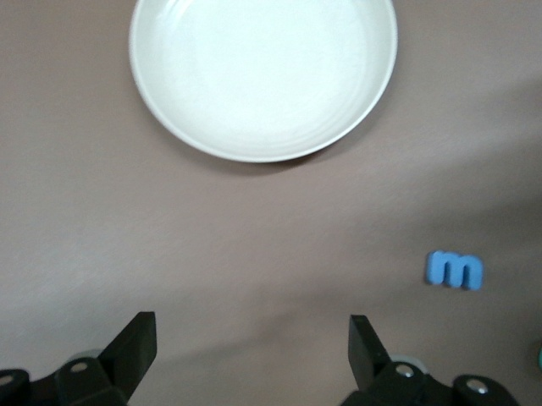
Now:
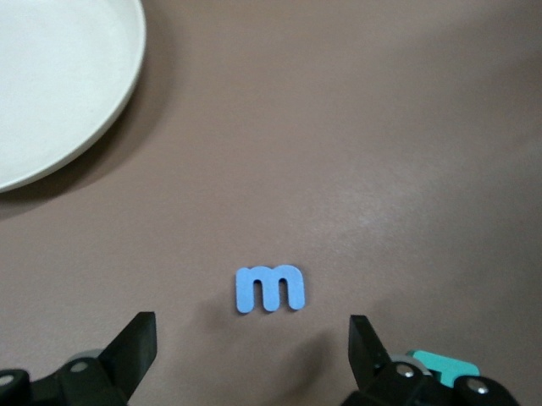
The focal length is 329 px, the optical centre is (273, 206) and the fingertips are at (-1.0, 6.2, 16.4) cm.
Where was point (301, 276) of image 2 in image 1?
[481, 266]
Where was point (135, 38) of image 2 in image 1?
[376, 40]
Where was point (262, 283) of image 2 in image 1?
[451, 265]
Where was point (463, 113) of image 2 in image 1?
out of view
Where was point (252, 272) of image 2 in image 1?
[445, 256]
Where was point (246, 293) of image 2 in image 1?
[439, 270]
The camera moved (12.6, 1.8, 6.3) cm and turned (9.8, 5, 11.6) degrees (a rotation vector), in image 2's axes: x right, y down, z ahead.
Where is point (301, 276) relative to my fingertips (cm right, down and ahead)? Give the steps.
In image 1: (481, 266)
Lens distortion: small
Without the rotation = (481, 266) rotated by (-9.8, -5, -11.6) degrees = (462, 281)
Shift in x = 462 - 301 = 161 px
Pixels from centre = 462 - 273 = 189 px
Depth = (focal length * move right - pixels from centre * move ahead) / shift = (329 * 12.6 - 189 * 6.3) / 161 = (4145.4 - 1190.7) / 161 = 2954.7 / 161 = 18.4 cm
Right of the camera = (x - centre x) * depth / focal length = (301 - 273) * 18.4 / 329 = 1.6 cm
Down from the camera = (y - centre y) * depth / focal length = (276 - 206) * 18.4 / 329 = 3.9 cm
From the fingertips = (right, down, depth) - fingertips = (1.6, 3.9, 18.4) - (-1.0, 6.2, 16.4) = (2.6, -2.3, 2.0) cm
Would closing now pinch that exact spot? no
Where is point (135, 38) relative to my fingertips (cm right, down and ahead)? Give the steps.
In image 1: (376, 40)
Lens distortion: small
Without the rotation = (376, 40) rotated by (-9.8, -5, -11.6) degrees = (313, 95)
Shift in x = 313 - 135 = 178 px
Pixels from centre = 313 - 273 = 40 px
Depth = (focal length * move right - pixels from centre * move ahead) / shift = (329 * 12.6 - 40 * 6.3) / 178 = (4145.4 - 252) / 178 = 3893.4 / 178 = 21.9 cm
Right of the camera: about -9.3 cm
Down from the camera: about -11.3 cm
From the fingertips = (right, down, depth) - fingertips = (-9.3, -11.3, 21.9) - (-1.0, 6.2, 16.4) = (-8.3, -17.5, 5.5) cm
Would closing now pinch that exact spot? no
